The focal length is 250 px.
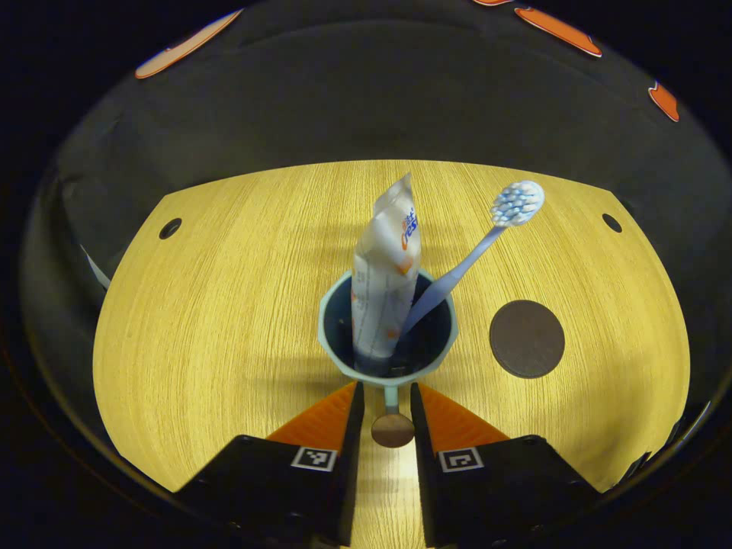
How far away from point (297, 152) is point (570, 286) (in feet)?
1.714

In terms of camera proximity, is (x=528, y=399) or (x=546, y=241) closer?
(x=528, y=399)

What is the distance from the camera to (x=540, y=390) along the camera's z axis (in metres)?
0.199

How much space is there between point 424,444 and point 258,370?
22.2 centimetres

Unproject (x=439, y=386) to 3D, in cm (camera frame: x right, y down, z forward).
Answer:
(7.4, 13.2, 21.9)

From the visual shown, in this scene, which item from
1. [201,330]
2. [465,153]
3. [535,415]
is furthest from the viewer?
[465,153]

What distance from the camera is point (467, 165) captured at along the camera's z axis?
423mm

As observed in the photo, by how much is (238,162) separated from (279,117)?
0.459 feet

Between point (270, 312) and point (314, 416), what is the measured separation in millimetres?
200

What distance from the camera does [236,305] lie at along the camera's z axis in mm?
285

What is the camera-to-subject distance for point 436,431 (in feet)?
0.282

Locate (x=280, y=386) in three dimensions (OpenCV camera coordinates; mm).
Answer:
(-96, 137, 230)

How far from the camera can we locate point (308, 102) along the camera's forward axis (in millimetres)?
273

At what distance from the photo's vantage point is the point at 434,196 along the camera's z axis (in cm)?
38.0

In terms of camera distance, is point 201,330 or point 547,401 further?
point 201,330

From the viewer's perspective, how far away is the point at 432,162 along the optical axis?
0.431m

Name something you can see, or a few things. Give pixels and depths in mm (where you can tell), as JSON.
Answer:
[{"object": "pale blue toothbrush", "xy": [469, 256]}, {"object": "white toothpaste tube", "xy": [386, 283]}, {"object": "round dark coaster", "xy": [528, 338]}, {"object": "wooden desktop", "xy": [221, 304], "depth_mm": 286}, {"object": "teal cup", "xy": [427, 351]}]

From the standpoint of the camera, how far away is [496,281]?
0.949 ft
